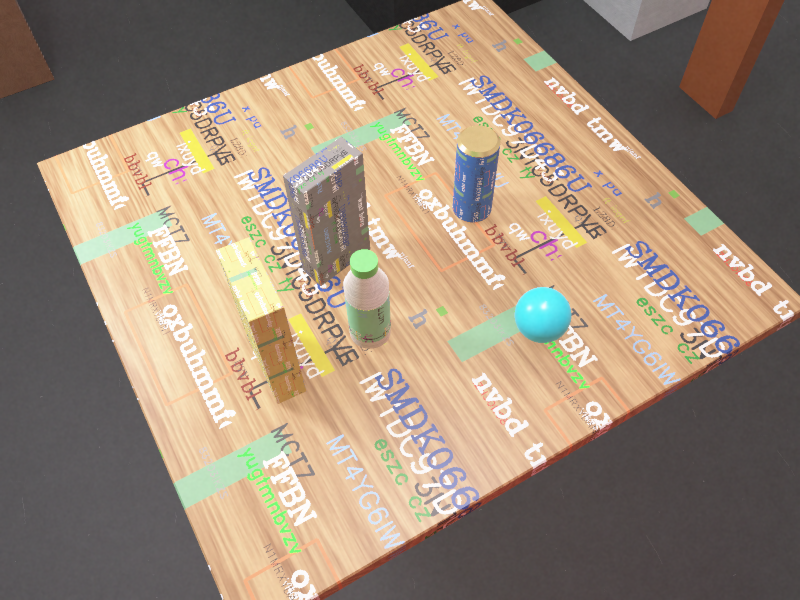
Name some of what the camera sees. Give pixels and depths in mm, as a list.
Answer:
- bottle [367,301]: 835 mm
- box [329,209]: 875 mm

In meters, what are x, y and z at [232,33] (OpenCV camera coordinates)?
(-0.517, -0.822, 2.344)

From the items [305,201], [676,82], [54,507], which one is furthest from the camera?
[676,82]

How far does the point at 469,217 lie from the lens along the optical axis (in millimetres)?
1011

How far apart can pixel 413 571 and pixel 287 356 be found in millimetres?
815

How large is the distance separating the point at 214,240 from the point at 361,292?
11.30 inches

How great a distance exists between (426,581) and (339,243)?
80.8 centimetres

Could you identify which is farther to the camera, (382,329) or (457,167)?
(457,167)

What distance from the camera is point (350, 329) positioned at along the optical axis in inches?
35.79

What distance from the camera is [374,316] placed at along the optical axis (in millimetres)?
862

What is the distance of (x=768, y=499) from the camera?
5.021 feet

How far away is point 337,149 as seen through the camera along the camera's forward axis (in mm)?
855

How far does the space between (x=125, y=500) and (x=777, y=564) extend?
129.3cm

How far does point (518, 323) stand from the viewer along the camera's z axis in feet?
2.939

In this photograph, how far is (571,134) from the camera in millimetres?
1112

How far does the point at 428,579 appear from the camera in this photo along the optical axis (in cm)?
145.6

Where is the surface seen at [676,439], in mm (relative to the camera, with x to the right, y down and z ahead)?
(583, 294, 1603)

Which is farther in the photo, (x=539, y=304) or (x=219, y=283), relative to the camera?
(x=219, y=283)
